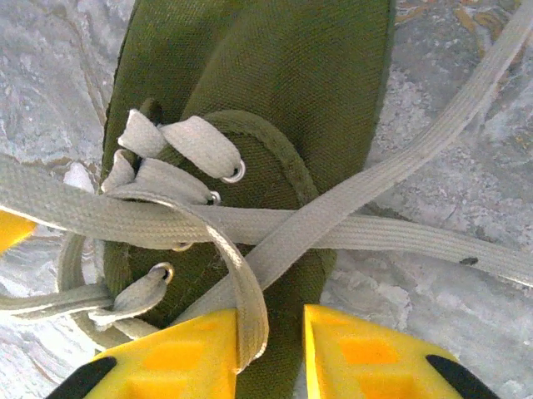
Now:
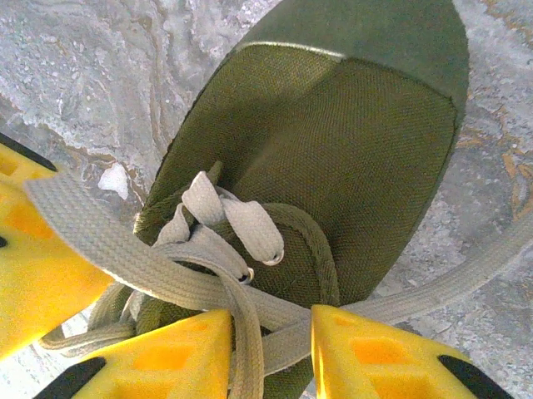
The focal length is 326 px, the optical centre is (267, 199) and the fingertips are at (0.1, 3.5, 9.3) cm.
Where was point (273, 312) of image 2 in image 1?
[250, 225]
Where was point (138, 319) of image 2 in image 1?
[106, 274]
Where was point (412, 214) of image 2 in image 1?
[372, 85]
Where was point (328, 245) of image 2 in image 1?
[290, 143]
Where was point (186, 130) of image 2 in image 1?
[118, 88]
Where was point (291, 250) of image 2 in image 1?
[251, 160]
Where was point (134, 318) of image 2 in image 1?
[102, 275]
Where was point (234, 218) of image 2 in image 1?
[175, 138]
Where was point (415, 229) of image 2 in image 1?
[380, 103]
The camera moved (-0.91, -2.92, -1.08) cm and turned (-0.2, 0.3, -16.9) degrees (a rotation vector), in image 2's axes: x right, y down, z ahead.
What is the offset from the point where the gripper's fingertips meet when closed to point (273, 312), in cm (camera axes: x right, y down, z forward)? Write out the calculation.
Match in image 1: (250, 225)
Lens distortion: small
With the camera's turn undone = (250, 225) rotated by (0.2, -0.3, 16.9) degrees = (242, 218)
Parallax in y = 218 - 312 = -94 px
Pixels from centre = 218 - 199 = 19 px
Depth = (focal length * move down - pixels from centre * move ahead) / parallax = (326 * (-2.92) - 19 * (-1.08)) / (-94) = (-951.92 - (-20.52)) / (-94) = -931.4 / (-94) = 9.9 cm
Right of the camera = (x - centre x) * depth / focal length = (273 - 267) * 9.9 / 326 = 0.2 cm
Down from the camera = (y - centre y) * depth / focal length = (312 - 199) * 9.9 / 326 = 3.4 cm
From the fingertips = (right, down, depth) - fingertips = (0.2, 3.4, 9.9) - (0.1, 3.5, 9.3) = (0.1, -0.1, 0.6) cm
Is that point where the fingertips would close? maybe
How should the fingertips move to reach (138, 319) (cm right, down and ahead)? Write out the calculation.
Match in image 1: (106, 274)
Lens distortion: small
With the camera's turn undone = (106, 274) rotated by (0.2, -0.3, 16.9) degrees = (89, 223)
Parallax in y = 223 - 319 = -96 px
Pixels from centre = 223 - 199 = 24 px
Depth = (focal length * move down - pixels from centre * move ahead) / parallax = (326 * (-2.92) - 24 * (-1.08)) / (-96) = (-951.92 - (-25.92)) / (-96) = -926 / (-96) = 9.6 cm
Right of the camera = (x - centre x) * depth / focal length = (138 - 267) * 9.6 / 326 = -3.8 cm
Down from the camera = (y - centre y) * depth / focal length = (319 - 199) * 9.6 / 326 = 3.5 cm
From the fingertips = (right, down, depth) - fingertips = (-3.8, 3.5, 9.6) - (0.1, 3.5, 9.3) = (-3.9, 0.0, 0.3) cm
Is that point where the fingertips would close? maybe
